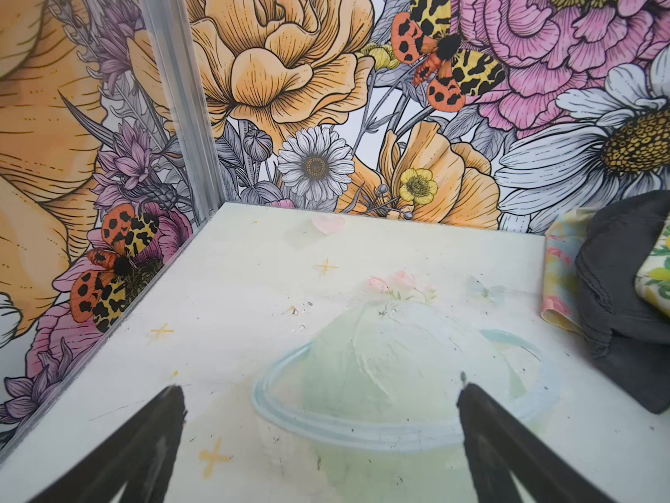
Of the surface at <156, 174> and the surface at <495, 456>, the one farther from the camera is the surface at <156, 174>.
The distance of the surface at <243, 302> from the surface at <178, 126> is about 28 centimetres.
Of the surface at <52, 185> and the surface at <178, 126>, the more distant from the viewpoint is the surface at <178, 126>.
